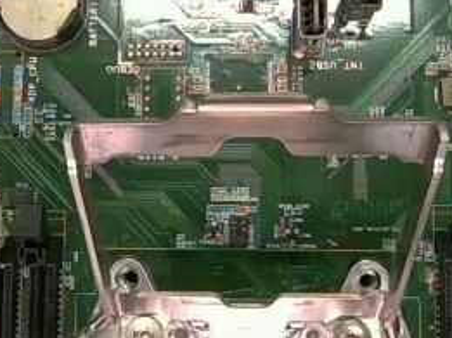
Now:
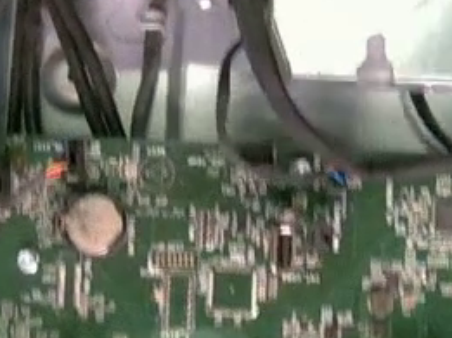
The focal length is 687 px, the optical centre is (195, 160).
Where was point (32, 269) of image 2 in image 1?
out of view
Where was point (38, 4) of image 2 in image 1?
out of view
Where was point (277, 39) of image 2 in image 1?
out of view
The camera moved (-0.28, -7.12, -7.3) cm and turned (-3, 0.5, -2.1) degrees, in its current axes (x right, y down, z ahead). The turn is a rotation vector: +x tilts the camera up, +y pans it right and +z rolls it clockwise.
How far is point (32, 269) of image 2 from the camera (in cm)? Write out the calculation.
Same point in image 1: out of view, so can't triangulate
Estimated depth ≈ 24.1 cm
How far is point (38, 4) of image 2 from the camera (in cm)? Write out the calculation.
Same point in image 1: out of view, so can't triangulate
Estimated depth ≈ 26.1 cm
